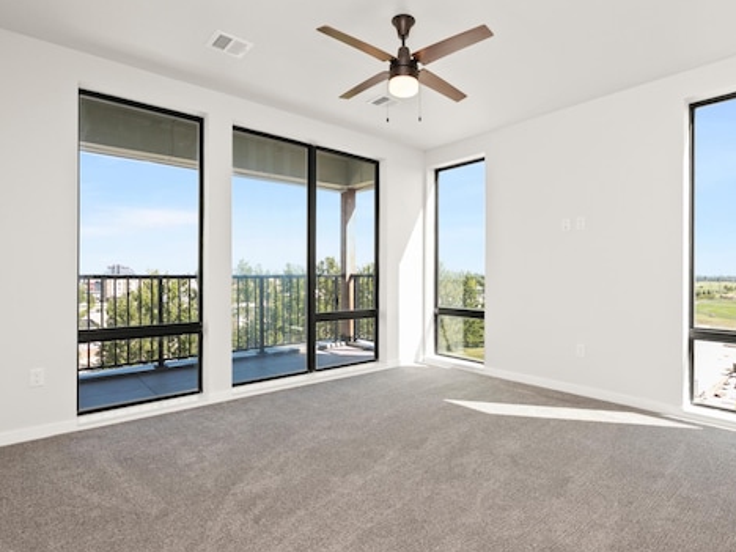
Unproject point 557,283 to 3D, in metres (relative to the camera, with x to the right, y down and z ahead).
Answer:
(1.92, 0.08, 4.42)

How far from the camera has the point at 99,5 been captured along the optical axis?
292 centimetres

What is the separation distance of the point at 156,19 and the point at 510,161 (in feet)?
11.4

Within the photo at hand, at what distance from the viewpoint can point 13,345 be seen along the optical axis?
3.25 m

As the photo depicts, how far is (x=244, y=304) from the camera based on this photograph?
453 centimetres

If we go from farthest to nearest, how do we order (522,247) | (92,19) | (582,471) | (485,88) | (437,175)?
(437,175), (522,247), (485,88), (92,19), (582,471)

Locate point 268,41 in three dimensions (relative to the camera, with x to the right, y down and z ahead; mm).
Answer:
(-695, -1662, 3273)

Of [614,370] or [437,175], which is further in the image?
[437,175]

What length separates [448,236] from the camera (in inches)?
229

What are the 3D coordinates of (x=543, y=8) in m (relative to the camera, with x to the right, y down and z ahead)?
(1.10, -1.66, 2.74)

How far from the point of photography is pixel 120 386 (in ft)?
13.7

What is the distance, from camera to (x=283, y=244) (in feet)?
15.8

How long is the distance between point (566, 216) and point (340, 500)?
3410 millimetres

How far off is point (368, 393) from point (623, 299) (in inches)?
98.4

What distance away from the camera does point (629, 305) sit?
12.6 ft

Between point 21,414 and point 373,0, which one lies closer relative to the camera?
point 373,0

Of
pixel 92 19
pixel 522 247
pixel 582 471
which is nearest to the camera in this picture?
pixel 582 471

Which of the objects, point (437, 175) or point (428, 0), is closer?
point (428, 0)

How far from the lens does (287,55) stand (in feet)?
11.3

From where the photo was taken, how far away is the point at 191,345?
4202 millimetres

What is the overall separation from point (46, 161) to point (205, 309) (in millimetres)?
1579

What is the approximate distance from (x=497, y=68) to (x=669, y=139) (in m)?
1.56

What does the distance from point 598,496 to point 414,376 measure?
2863 millimetres
